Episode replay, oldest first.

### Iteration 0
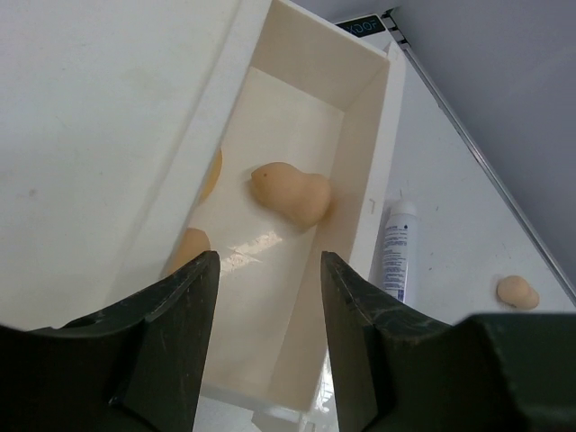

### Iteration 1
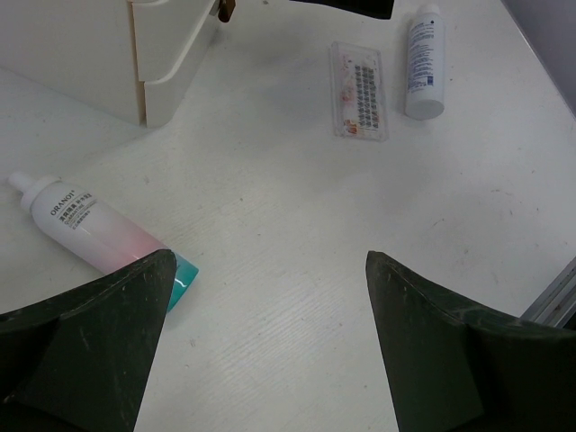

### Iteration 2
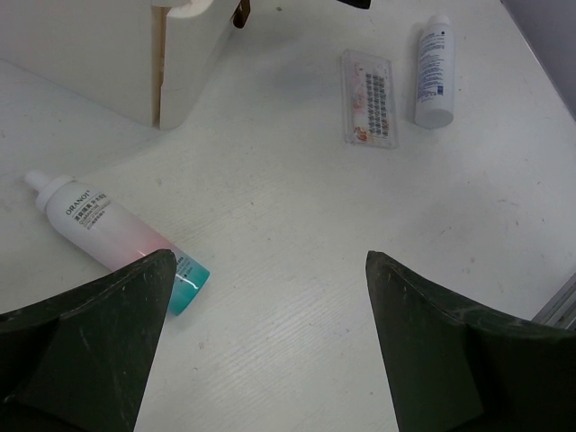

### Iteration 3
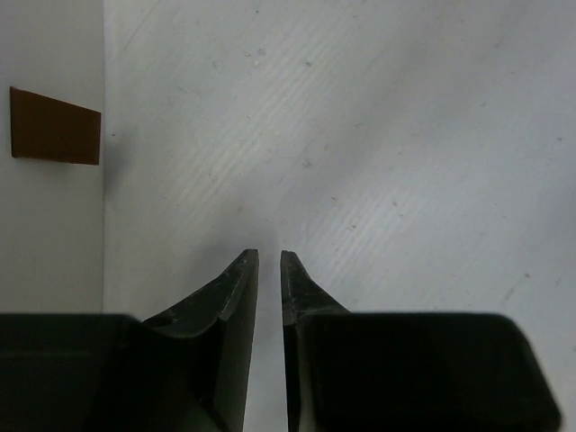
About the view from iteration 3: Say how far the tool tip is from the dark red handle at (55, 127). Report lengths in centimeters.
The gap is 9.0 centimetres.

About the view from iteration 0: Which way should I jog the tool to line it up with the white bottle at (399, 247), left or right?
The answer is right.

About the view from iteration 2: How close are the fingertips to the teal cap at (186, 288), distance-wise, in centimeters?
It measures 14.4 centimetres.

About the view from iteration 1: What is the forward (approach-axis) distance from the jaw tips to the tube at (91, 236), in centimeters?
The tube at (91, 236): 7.2 centimetres.

